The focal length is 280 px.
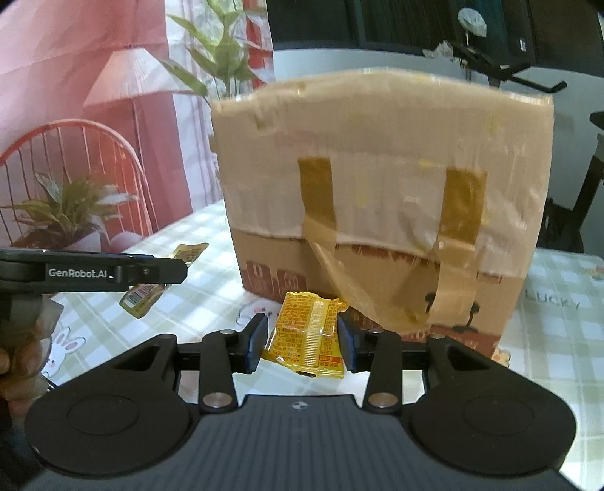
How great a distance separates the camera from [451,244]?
0.568 feet

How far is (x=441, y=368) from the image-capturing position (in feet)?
0.217

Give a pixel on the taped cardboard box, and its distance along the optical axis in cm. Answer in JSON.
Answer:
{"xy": [378, 189], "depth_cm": 18.6}

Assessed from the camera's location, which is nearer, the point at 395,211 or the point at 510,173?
the point at 510,173

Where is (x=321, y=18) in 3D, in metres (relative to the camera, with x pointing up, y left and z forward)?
(1.175, -0.114, 1.067)

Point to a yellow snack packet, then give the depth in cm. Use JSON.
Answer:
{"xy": [308, 332], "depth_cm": 13.5}

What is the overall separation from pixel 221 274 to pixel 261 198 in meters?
0.172

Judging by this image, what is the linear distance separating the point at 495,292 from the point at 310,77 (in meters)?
0.208

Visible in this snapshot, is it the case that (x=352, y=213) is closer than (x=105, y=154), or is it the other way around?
(x=352, y=213)

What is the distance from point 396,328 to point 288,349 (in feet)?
0.280

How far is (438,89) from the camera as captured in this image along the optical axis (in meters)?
0.133

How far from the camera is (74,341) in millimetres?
265

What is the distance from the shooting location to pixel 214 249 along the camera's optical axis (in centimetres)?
45.6

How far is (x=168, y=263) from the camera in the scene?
16.5 centimetres

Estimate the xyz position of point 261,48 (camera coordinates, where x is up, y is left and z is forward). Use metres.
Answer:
(0.618, 0.116, 0.701)

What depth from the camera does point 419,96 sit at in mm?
142

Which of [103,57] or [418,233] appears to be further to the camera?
[103,57]

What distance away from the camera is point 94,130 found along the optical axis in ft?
1.361

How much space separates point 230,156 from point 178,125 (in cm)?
44.9
